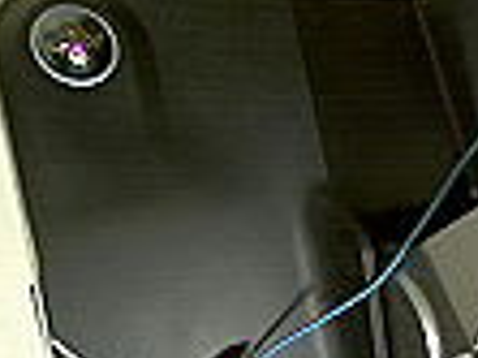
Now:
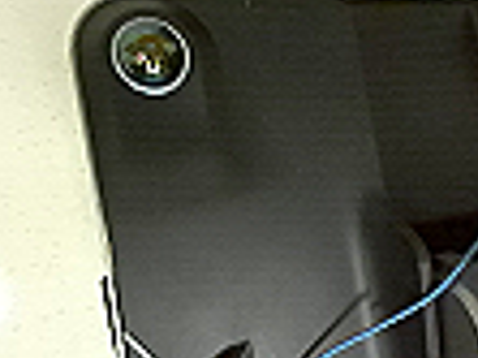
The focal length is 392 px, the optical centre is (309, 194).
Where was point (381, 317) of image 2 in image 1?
[326, 308]
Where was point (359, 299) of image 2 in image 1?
[306, 292]
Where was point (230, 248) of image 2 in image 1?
[169, 245]
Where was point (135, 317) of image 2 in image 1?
[64, 320]
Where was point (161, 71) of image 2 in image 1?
[87, 62]
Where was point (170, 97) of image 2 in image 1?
[98, 88]
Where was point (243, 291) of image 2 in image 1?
[184, 289]
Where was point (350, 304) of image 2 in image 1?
[298, 296]
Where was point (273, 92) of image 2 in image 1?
[211, 84]
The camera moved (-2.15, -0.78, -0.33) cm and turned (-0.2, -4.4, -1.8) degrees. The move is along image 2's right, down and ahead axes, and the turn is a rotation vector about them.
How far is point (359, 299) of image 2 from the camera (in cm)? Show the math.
Same point in image 1: (306, 292)
Lens distortion: small
Corrected for the turn = (306, 292) rotated by (0.2, 4.4, 1.8) degrees = (333, 291)
Shift in x = 333 - 359 = -26 px
Pixels from centre = 333 - 309 = 24 px
Depth = (focal length · move right - pixels from centre · move ahead) / shift = (392 · (-2.15) - 24 · (-0.33)) / (-26) = (-842.8 - (-7.92)) / (-26) = -834.88 / (-26) = 32.1 cm
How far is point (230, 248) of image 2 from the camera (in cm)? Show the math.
Same point in image 1: (169, 245)
Lens distortion: small
Corrected for the turn = (169, 245) rotated by (0.2, 4.4, 1.8) degrees = (201, 239)
Shift in x = 201 - 230 = -29 px
Pixels from centre = 201 - 309 = -108 px
Depth = (focal length · move right - pixels from centre · move ahead) / shift = (392 · (-2.15) - (-108) · (-0.33)) / (-29) = (-842.8 - 35.64) / (-29) = -878.44 / (-29) = 30.3 cm
